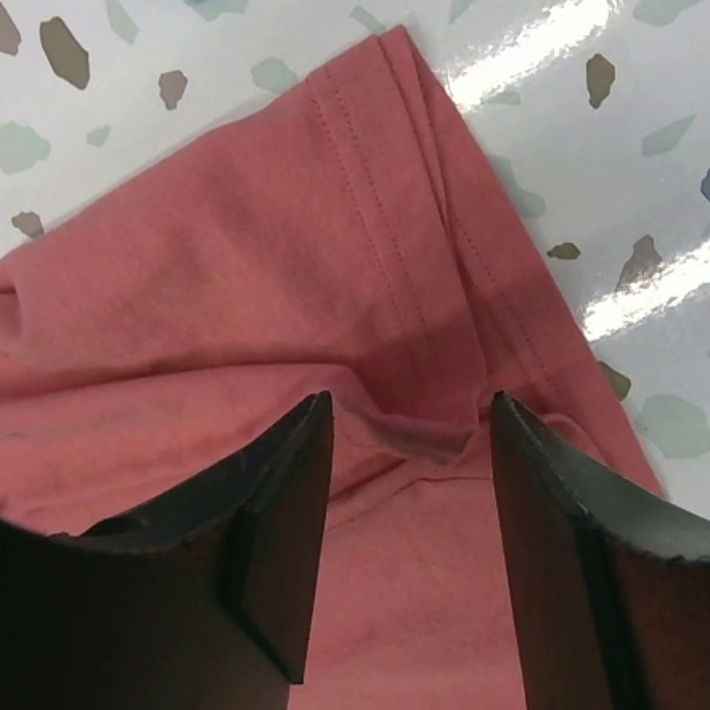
gripper lateral delta to the red cloth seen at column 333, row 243 ... left 2.2 cm
axial distance tip to the red cloth ... 5.3 cm
